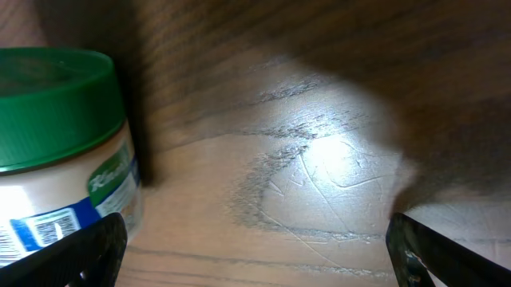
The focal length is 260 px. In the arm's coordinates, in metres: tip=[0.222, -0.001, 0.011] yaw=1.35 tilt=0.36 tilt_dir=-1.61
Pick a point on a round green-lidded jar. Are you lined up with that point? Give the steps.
Round green-lidded jar: pixel (69, 178)
Going straight down, the gripper lands at: (273, 193)
Offset right in the picture ~ -0.060 m
Offset up in the picture ~ 0.024 m
Picture right, in the arm's axes = (cos(yaw), sin(yaw)) = (cos(1.35), sin(1.35)) = (0.219, 0.976)
Picture up, in the arm's axes = (-sin(yaw), cos(yaw)) = (-0.976, 0.219)
Move = offset right * picture right + offset up * picture up = -0.060 * (0.219, 0.976) + 0.024 * (-0.976, 0.219) = (-0.037, -0.053) m
Goal = tip + move = (0.222, -0.001) + (-0.037, -0.053) = (0.185, -0.054) m
Length of the move = sqrt((-0.037)**2 + (-0.053)**2) = 0.065 m
Lined up (within 0.02 m)? 0.065 >= 0.02, so no
